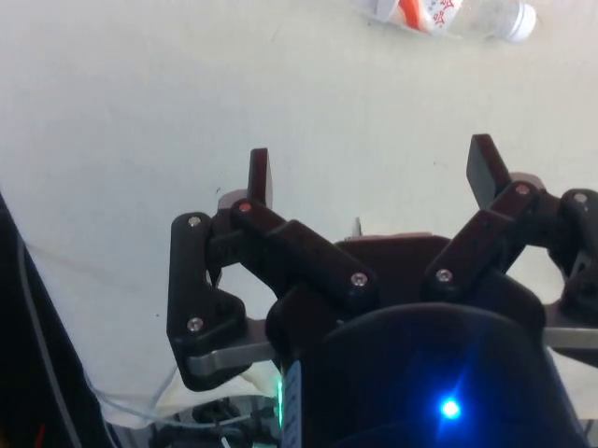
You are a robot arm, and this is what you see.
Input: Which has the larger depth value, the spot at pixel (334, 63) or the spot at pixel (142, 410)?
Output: The more distant is the spot at pixel (142, 410).
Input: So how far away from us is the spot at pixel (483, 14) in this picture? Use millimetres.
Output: It's roughly 446 millimeters from the lens.
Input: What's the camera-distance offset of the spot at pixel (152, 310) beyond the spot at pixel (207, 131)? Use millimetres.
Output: 159 millimeters more distance.
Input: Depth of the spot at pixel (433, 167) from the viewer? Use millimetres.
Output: The spot at pixel (433, 167) sits about 595 millimeters away.
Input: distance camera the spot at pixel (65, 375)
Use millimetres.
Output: Roughly 787 millimeters.
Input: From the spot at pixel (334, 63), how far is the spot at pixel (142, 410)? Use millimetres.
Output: Straight line: 603 millimeters.
